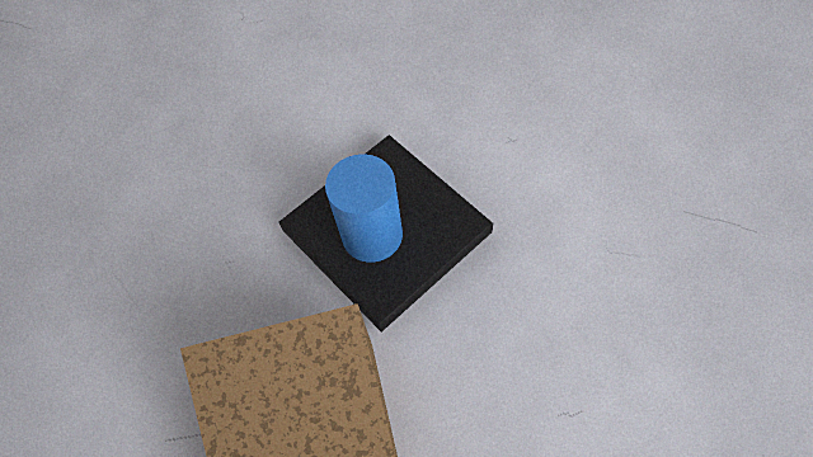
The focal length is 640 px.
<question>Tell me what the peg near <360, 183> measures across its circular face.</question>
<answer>~26 millimeters</answer>
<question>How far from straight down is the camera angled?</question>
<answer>~28°</answer>
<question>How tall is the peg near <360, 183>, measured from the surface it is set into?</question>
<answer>~41 millimeters</answer>
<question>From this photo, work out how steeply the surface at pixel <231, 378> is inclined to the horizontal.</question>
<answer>~27°</answer>
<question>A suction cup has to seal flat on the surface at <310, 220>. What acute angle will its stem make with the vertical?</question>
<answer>~0°</answer>
